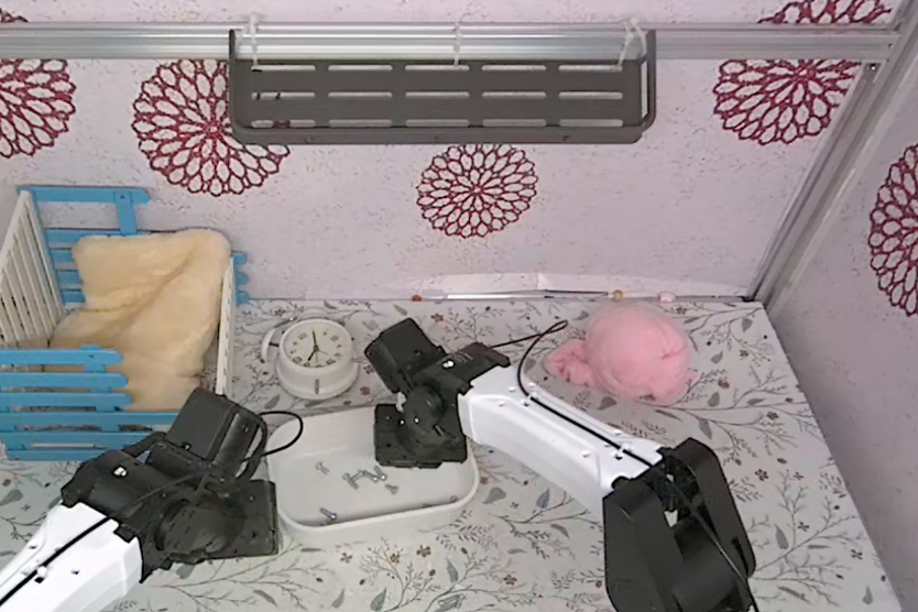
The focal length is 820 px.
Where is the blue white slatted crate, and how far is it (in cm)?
(51, 405), 112.2 cm
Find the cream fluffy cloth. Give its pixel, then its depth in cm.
(155, 298), 111.1 cm
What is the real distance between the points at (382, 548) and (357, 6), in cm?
63.6
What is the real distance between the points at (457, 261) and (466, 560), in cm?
48.7
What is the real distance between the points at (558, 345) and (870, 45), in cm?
50.9
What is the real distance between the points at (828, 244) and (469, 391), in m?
0.736
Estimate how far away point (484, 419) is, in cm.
70.3
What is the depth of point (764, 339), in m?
1.200
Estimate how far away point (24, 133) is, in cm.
105.8
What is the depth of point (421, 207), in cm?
118.0
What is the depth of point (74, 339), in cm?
115.5
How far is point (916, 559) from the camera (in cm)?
95.9
